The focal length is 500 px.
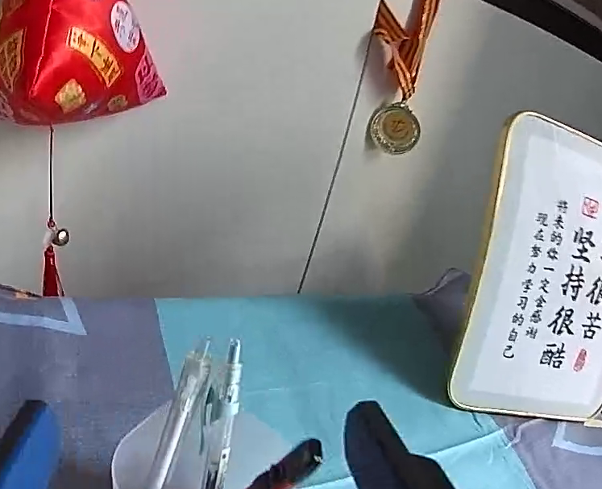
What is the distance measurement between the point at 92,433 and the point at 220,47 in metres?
0.397

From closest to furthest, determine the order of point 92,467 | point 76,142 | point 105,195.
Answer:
point 92,467
point 76,142
point 105,195

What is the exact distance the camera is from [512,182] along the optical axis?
35.5 cm

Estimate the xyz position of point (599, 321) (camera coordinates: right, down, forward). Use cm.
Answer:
(27.2, 6.1, 38.3)

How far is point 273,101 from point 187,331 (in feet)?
0.970

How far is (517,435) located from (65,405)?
349 mm

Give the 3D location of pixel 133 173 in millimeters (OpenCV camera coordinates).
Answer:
(-189, -83, 538)

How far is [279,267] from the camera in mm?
688

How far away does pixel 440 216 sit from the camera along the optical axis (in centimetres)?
73.1

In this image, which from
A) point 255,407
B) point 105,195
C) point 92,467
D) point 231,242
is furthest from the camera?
point 231,242

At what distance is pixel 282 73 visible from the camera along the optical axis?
0.531 metres

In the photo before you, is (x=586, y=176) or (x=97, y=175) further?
(x=97, y=175)

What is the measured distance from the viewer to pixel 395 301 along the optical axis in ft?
1.559

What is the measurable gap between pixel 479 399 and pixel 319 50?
1.290 feet

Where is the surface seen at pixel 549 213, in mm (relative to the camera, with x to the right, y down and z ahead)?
(201, -28, 363)

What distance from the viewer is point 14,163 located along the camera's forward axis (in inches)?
18.82

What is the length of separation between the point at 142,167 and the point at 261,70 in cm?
17.3

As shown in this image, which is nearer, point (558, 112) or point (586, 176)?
point (586, 176)

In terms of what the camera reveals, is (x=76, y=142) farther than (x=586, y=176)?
Yes

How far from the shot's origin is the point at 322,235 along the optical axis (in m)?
0.679

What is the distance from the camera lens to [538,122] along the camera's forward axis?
353mm

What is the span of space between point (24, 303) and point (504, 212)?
37.8 cm

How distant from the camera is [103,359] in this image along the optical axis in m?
0.321
